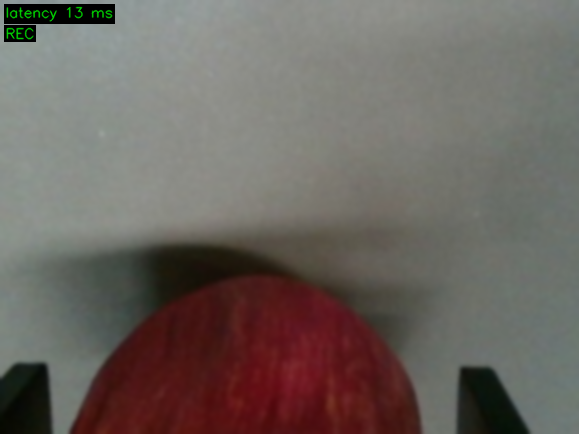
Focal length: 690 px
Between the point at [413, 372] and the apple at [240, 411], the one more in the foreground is the apple at [240, 411].
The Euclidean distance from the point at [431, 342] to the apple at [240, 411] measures 2.7 inches.
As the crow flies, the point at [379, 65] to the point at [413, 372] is 3.1 inches.
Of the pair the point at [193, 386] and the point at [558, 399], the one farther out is the point at [558, 399].
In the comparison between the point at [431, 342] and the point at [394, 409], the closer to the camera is the point at [394, 409].
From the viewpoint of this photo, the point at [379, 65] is 5.4 inches away.
